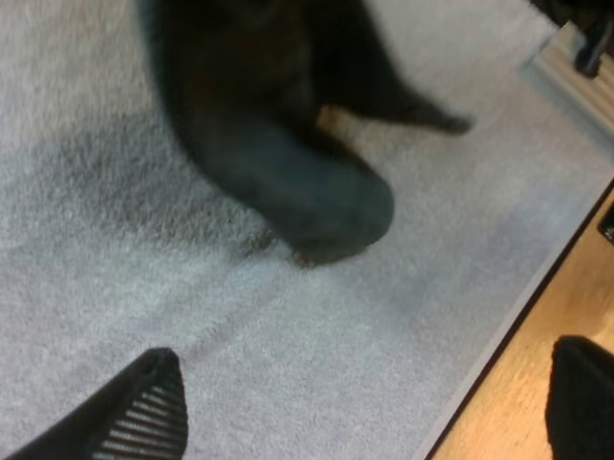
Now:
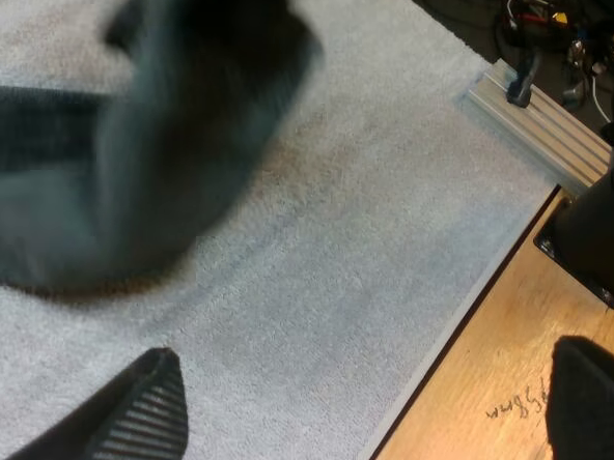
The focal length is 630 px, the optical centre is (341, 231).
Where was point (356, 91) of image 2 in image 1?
[413, 55]
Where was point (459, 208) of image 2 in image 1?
[520, 189]
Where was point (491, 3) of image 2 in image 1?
out of view
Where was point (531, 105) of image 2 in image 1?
[599, 76]
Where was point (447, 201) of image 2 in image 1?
[507, 181]
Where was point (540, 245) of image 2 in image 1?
[605, 231]
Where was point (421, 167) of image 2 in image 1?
[481, 142]
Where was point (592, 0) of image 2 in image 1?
out of view
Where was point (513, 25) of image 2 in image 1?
out of view
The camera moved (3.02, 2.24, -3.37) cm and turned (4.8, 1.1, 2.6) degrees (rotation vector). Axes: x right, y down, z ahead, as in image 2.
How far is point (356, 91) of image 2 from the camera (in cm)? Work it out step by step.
In image 1: (413, 55)
Lens distortion: small
Corrected for the turn = (413, 55) rotated by (-4.8, -1.1, -2.6) degrees = (393, 108)
Disparity in x = 393 - 356 = 37 px
Pixels from centre = 393 - 341 = 52 px
Depth = (focal length · move right - pixels from centre · move ahead) / disparity = (630 · 3.02 - 52 · (-3.37)) / 37 = (1902.6 - (-175.24)) / 37 = 2077.84 / 37 = 56.2 cm
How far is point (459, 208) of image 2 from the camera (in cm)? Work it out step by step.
In image 1: (520, 189)
Lens distortion: small
Corrected for the turn = (520, 189) rotated by (-4.8, -1.1, -2.6) degrees = (506, 234)
Disparity in x = 506 - 459 = 47 px
Pixels from centre = 506 - 341 = 165 px
Depth = (focal length · move right - pixels from centre · move ahead) / disparity = (630 · 3.02 - 165 · (-3.37)) / 47 = (1902.6 - (-556.05)) / 47 = 2458.65 / 47 = 52.3 cm
